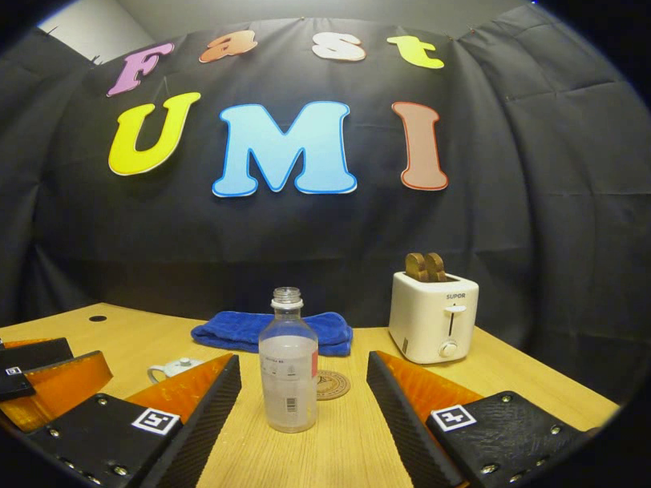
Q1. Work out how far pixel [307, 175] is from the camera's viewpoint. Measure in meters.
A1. 0.584m

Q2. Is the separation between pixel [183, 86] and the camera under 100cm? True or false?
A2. True

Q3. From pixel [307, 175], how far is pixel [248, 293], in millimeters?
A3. 351mm

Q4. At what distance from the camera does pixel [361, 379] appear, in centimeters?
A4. 33.7cm

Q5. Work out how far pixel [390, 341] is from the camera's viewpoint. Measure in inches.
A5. 19.1in

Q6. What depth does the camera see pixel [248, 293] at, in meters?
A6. 0.579m

